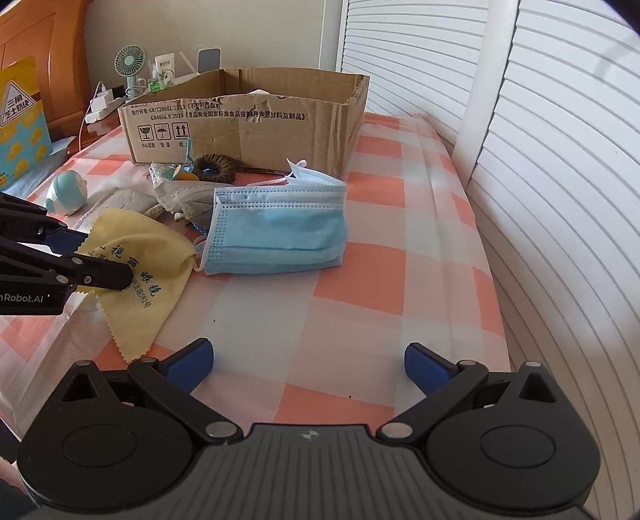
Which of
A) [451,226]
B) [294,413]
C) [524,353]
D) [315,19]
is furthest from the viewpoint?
[315,19]

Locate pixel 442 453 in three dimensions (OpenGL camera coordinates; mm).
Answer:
(26, -35, -47)

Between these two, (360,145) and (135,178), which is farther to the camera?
(360,145)

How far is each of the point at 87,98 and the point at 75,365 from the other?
1021 millimetres

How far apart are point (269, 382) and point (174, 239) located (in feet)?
0.36

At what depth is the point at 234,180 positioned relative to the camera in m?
0.27

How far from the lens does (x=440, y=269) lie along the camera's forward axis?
19.9 centimetres

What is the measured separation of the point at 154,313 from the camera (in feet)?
0.54

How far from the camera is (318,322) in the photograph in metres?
0.17

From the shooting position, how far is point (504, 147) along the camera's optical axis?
0.905 ft

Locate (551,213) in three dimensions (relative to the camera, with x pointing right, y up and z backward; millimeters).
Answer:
(249, 63, -228)

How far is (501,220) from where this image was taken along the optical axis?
307 millimetres

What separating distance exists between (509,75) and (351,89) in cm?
25.0

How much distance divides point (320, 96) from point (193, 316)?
1.355 feet

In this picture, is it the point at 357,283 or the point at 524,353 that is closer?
the point at 357,283

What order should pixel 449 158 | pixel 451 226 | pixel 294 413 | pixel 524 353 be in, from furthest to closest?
1. pixel 449 158
2. pixel 524 353
3. pixel 451 226
4. pixel 294 413

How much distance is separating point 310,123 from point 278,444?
0.24 metres

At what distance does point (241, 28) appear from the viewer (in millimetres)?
730

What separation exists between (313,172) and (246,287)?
0.294 ft

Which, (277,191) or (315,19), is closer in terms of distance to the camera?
(277,191)

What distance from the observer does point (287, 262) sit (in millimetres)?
182

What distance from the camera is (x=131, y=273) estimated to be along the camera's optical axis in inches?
6.71

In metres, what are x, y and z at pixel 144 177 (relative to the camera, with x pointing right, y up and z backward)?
(-0.182, 0.107, -0.280)
